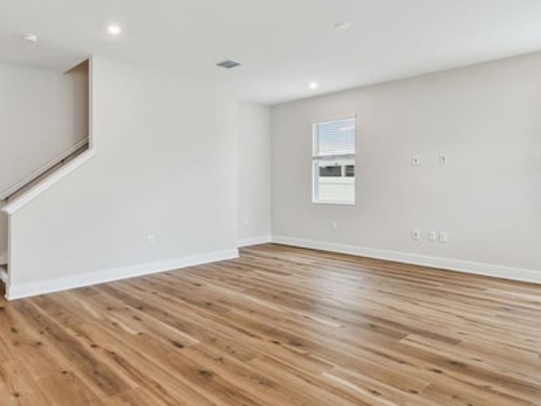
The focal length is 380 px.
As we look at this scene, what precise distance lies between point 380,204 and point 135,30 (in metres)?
4.31

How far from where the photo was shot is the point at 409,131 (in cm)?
577

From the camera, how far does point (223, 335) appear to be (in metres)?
3.04

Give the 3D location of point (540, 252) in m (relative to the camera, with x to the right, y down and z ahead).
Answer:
(3.15, 0.55, 4.86)

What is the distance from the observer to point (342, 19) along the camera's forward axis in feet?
11.4

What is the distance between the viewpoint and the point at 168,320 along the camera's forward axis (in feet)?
10.9

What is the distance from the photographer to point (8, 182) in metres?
4.55

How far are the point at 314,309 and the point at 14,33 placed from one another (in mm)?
4003

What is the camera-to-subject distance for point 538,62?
469cm

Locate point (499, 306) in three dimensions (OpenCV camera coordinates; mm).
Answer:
(2166, 973, 3951)

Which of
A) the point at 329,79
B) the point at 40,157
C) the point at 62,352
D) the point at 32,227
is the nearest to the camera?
the point at 62,352

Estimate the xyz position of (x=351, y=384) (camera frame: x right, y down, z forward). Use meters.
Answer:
(0.46, 1.06, 2.38)

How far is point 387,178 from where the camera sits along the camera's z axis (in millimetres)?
6021

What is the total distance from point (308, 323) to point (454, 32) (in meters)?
3.21

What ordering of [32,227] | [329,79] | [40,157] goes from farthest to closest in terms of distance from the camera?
1. [329,79]
2. [40,157]
3. [32,227]

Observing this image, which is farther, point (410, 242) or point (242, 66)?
point (410, 242)

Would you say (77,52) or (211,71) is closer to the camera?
(77,52)

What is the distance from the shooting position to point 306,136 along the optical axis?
7007mm

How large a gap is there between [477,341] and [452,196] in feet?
8.97

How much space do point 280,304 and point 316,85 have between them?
361cm

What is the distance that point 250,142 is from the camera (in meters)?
7.23

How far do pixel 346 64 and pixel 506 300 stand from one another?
3.19 m

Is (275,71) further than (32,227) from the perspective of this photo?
Yes
